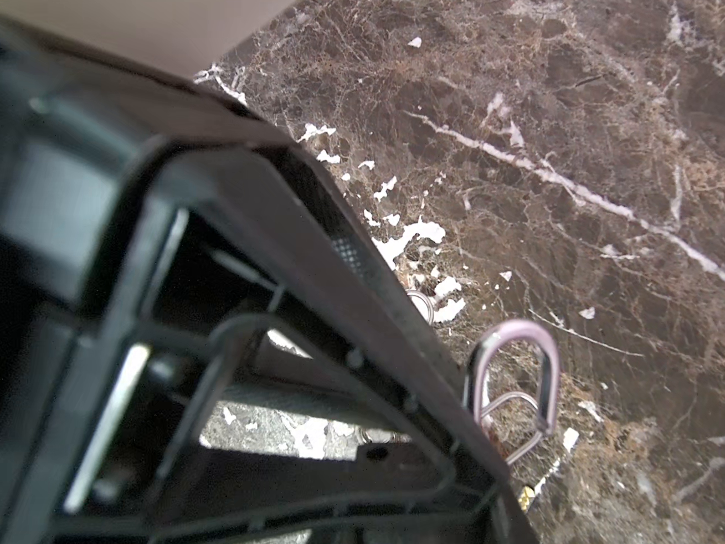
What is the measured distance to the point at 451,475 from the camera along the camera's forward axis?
2.87 inches

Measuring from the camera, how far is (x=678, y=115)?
0.695ft

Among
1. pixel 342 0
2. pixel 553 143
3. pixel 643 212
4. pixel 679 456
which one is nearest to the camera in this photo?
pixel 679 456

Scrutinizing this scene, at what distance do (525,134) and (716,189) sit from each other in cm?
11.8

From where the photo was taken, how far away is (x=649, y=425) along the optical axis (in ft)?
0.590

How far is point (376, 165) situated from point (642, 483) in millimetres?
248

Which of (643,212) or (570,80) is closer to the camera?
(643,212)

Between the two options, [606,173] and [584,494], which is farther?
[606,173]

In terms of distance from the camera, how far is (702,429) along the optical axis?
0.560ft

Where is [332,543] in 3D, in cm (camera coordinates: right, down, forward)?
(-0.5, 4.6, 6.7)

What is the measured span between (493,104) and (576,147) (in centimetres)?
6.5

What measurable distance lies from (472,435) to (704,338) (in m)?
0.201

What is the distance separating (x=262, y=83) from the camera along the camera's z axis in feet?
1.111

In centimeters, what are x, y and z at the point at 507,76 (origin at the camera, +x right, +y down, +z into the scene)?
(10.6, -13.3, 26.0)

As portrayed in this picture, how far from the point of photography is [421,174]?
26.5cm

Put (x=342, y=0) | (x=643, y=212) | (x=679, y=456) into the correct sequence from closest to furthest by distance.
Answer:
1. (x=679, y=456)
2. (x=643, y=212)
3. (x=342, y=0)

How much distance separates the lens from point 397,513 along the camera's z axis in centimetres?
7.4

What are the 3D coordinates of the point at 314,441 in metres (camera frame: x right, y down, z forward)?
(-0.029, 0.103, 0.246)

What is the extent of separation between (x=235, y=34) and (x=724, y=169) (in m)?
0.269

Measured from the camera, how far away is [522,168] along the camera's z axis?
240mm

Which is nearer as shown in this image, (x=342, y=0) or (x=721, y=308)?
(x=721, y=308)

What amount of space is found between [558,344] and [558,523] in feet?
0.297

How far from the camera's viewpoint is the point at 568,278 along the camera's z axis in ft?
0.698
